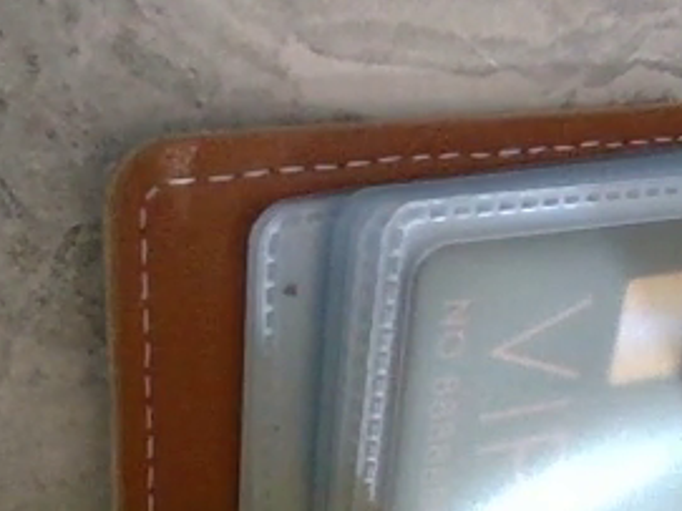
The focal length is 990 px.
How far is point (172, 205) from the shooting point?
0.08 m

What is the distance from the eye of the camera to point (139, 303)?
0.08m

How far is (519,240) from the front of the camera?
85 millimetres

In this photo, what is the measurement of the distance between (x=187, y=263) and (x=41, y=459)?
2.3cm

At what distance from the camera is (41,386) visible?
82 mm

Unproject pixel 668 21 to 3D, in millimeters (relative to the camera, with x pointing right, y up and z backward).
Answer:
(31, 22, -94)

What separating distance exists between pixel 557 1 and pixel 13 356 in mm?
56

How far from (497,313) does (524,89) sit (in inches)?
0.82

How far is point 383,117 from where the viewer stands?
86 mm

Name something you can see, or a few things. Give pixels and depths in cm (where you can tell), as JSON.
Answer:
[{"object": "card holder", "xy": [177, 383], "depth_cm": 8.1}, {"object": "clear sleeve", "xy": [300, 288]}]

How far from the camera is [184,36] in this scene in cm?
7.6

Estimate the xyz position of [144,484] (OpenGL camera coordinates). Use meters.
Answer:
(-0.017, -0.020, -0.084)

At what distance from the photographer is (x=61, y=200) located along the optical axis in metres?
0.08

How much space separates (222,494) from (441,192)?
0.107ft

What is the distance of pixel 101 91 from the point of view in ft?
0.24
